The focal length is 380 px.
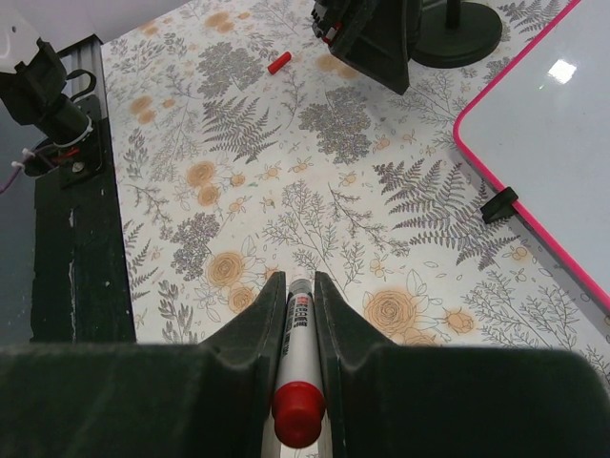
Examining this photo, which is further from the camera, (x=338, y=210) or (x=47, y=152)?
(x=47, y=152)

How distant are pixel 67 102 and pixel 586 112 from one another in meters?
0.616

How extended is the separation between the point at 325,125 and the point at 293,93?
0.281ft

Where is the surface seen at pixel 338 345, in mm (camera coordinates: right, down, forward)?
(7, 24, 81)

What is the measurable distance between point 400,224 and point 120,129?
1.481 ft

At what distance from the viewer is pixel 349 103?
46.7cm

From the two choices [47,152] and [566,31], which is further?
[47,152]

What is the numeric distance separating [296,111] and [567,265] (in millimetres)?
344

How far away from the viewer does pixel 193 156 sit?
1.614 ft

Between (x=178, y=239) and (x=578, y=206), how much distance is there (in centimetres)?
38.0

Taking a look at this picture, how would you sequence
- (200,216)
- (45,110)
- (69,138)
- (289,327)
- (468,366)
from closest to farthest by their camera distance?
1. (468,366)
2. (289,327)
3. (200,216)
4. (45,110)
5. (69,138)

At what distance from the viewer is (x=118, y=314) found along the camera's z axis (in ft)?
1.302

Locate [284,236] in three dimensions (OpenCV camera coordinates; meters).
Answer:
(-0.022, 0.003, 0.391)

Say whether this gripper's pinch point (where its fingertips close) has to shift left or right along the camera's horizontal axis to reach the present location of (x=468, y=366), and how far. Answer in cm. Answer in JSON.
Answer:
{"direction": "right", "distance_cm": 1.6}

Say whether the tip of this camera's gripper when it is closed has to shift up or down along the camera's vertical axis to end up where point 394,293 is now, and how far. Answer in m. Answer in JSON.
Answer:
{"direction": "down", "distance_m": 0.034}

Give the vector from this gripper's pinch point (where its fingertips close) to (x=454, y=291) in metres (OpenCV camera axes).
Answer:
(0.128, 0.030, 0.168)

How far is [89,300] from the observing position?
16.38 inches

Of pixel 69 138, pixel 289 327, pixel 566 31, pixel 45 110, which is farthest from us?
pixel 69 138

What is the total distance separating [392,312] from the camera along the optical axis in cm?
32.2

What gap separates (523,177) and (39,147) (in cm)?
68.7

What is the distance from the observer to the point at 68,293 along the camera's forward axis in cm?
42.7

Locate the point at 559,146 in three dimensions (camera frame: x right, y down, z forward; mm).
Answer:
(204, -69, 297)

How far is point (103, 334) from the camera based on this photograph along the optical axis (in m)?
0.388

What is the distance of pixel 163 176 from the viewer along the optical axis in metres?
0.487

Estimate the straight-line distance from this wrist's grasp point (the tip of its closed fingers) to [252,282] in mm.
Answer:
231

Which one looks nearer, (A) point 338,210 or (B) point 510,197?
(B) point 510,197

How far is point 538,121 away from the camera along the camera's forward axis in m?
0.312
